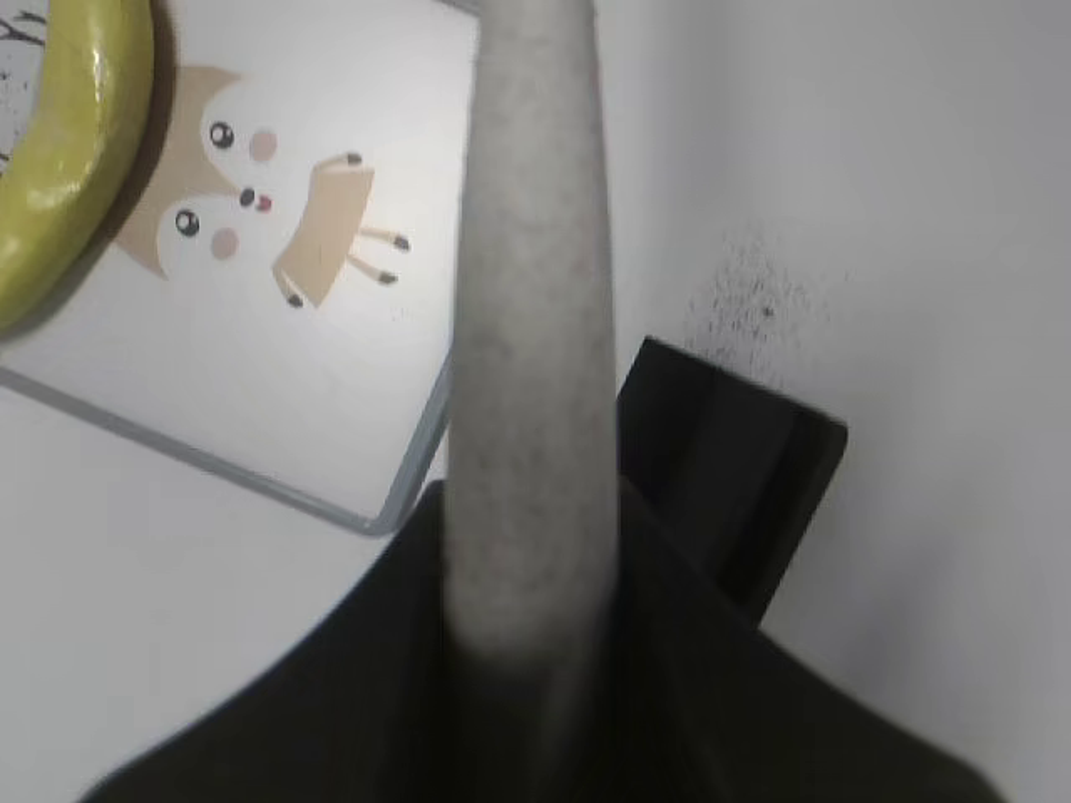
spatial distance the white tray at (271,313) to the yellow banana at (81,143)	9 centimeters
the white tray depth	34 centimeters
